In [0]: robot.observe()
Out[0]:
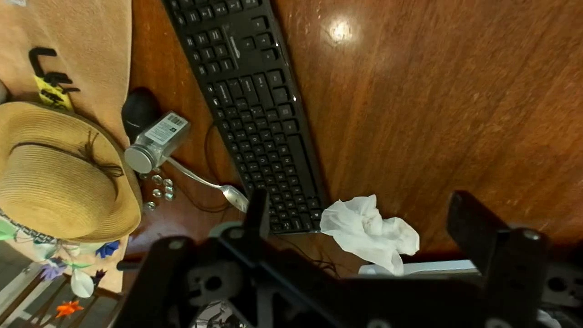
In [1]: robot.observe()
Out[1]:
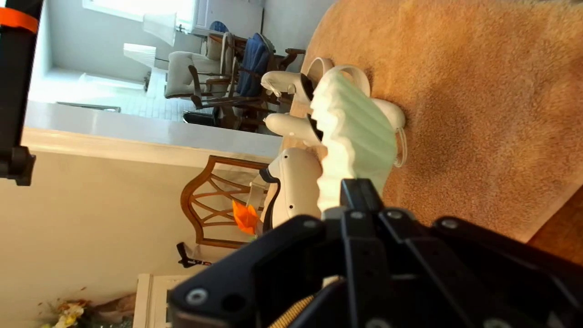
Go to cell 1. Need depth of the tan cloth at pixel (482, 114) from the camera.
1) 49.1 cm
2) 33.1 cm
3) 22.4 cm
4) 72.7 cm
2) 33.1 cm

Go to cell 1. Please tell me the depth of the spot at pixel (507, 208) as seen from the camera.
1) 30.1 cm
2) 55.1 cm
1) 30.1 cm

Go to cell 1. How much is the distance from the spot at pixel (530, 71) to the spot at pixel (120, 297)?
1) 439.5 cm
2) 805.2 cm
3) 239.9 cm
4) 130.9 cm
3) 239.9 cm

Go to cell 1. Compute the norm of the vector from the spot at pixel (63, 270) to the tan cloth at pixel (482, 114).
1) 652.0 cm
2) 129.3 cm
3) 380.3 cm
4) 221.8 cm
4) 221.8 cm

